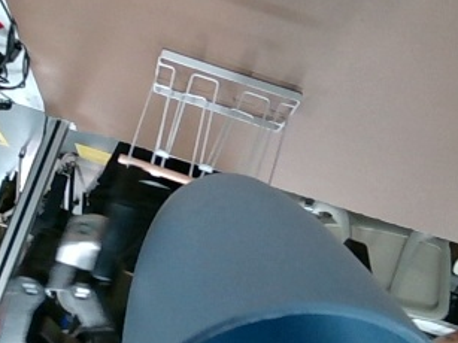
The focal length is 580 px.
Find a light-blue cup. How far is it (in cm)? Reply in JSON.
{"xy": [257, 316], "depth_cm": 11.5}
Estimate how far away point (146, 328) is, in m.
0.14
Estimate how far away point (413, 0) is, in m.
0.62
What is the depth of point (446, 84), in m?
0.74
